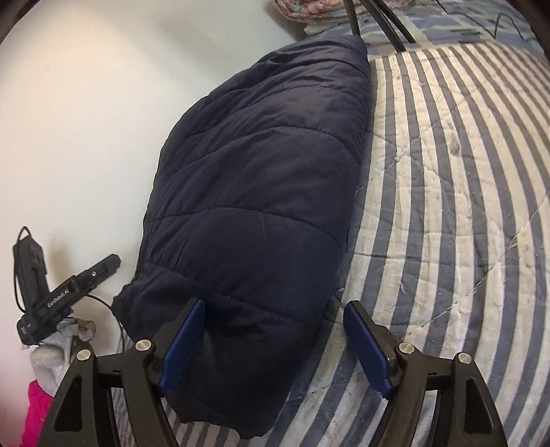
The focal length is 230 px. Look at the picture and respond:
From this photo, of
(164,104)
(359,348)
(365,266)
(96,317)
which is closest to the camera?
(359,348)

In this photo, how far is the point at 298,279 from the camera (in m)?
0.102

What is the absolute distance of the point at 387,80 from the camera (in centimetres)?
18.9

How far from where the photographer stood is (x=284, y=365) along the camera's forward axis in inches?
3.58

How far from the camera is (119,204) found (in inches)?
12.56

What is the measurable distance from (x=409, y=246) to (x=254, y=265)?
8.2 cm

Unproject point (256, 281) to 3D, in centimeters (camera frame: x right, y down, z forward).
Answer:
(-0.9, 2.8, 10.5)

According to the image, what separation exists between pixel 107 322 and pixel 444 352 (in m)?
0.429

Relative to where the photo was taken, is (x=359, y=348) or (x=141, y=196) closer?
(x=359, y=348)

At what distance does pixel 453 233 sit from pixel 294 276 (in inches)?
3.46

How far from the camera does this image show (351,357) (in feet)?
0.308

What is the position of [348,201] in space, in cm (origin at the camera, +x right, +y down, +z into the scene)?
(4.1, -1.2, 12.1)

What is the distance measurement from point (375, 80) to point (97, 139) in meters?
0.433

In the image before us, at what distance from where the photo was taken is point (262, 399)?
88 mm

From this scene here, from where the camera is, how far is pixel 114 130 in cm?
30.8

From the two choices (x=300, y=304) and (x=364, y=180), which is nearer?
(x=300, y=304)

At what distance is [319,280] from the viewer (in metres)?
0.105

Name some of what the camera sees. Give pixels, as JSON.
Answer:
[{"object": "jacket", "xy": [263, 191]}]
